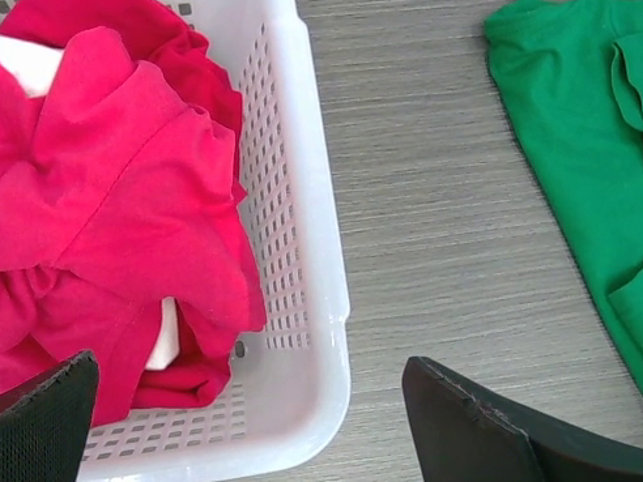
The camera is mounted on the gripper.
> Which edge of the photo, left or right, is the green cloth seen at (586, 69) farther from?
left
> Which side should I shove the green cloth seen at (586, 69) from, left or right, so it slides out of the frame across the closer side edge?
left
